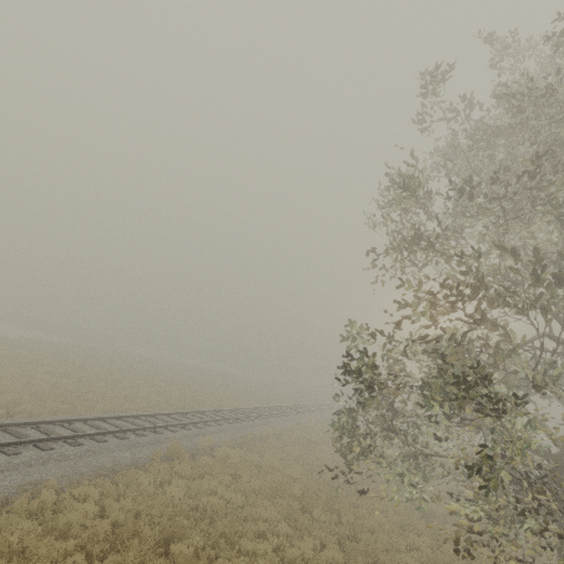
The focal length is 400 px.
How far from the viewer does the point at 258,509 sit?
11797mm

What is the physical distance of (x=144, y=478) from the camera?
1190cm

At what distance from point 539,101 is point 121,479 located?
50.8ft

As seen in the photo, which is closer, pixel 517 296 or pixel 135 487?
pixel 517 296

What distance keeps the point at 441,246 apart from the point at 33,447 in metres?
13.0

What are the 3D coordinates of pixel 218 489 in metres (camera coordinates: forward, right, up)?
(12.73, -2.07, -6.89)

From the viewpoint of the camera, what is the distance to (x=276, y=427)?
24.4 m

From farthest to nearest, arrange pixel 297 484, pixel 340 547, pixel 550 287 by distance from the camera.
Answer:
pixel 297 484 > pixel 340 547 > pixel 550 287

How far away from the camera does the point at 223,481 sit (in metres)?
14.0

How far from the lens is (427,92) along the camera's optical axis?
1100 centimetres

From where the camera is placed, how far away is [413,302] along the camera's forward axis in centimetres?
753

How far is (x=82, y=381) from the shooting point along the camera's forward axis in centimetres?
2622

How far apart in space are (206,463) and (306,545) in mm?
6609

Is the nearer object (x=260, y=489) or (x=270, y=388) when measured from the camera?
(x=260, y=489)

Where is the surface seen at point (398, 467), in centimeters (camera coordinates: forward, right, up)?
(1094, 330, -528)

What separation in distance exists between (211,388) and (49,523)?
97.7 feet

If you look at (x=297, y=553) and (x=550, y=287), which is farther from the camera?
(x=297, y=553)

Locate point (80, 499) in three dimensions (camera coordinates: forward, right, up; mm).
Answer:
(9885, -5139, -5594)

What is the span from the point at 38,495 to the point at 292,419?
75.8 ft

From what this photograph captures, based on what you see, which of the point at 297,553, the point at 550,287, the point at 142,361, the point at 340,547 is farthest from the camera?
the point at 142,361

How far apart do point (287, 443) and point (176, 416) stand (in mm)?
6460
